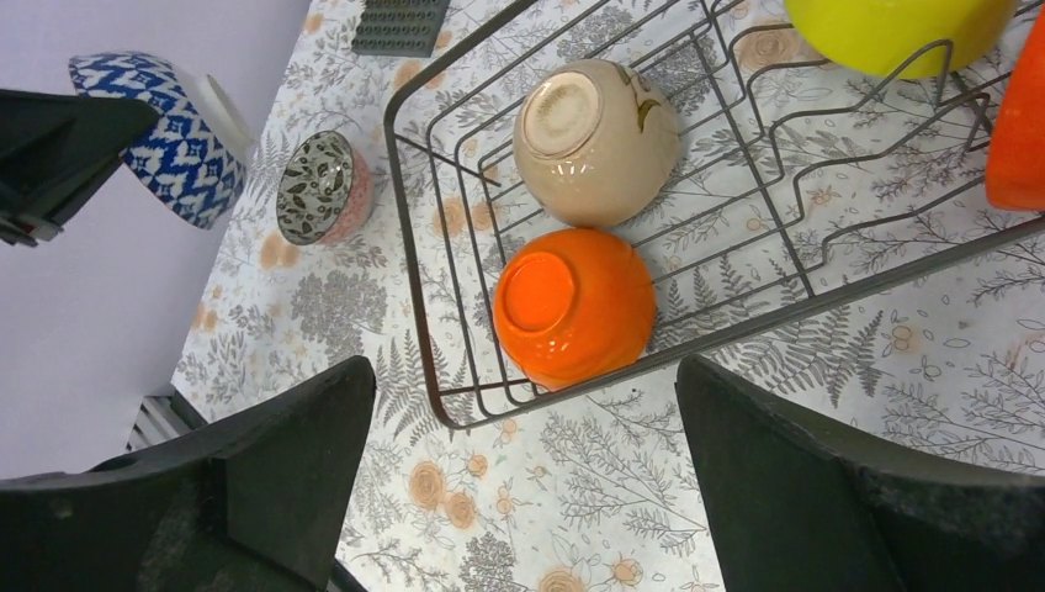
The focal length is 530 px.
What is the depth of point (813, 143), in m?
0.338
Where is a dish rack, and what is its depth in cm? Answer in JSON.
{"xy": [756, 255], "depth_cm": 34.5}
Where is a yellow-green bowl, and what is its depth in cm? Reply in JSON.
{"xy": [869, 33], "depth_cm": 25.1}
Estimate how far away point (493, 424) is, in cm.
42.9
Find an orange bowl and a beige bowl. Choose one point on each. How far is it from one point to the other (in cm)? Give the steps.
Orange bowl: at (574, 301), depth ≈ 32.1 cm
Beige bowl: at (597, 122), depth ≈ 32.3 cm
Offset in the image plane ≈ 10.9 cm
Depth offset = 32.3 - 32.1 = 0.2 cm
Straight-line distance = √(offset in the image plane² + depth offset²) = √(10.9² + 0.2²) = 10.9 cm
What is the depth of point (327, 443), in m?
0.115
